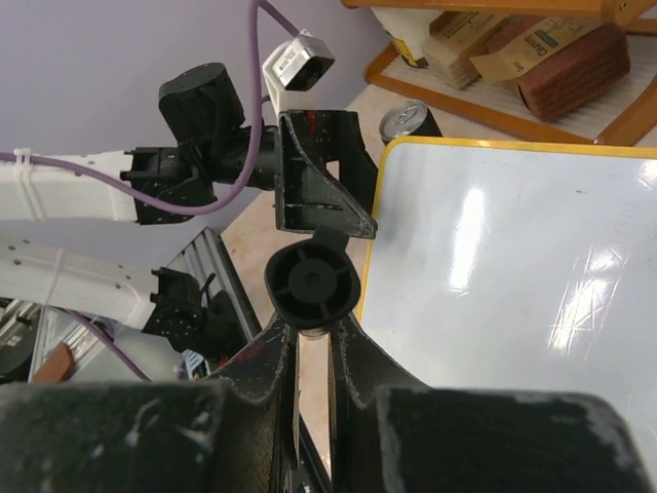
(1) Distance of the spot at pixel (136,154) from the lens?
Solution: 405 mm
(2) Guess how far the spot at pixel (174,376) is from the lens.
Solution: 645 mm
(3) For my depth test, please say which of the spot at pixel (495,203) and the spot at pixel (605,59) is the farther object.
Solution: the spot at pixel (605,59)
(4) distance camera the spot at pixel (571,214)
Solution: 226 mm
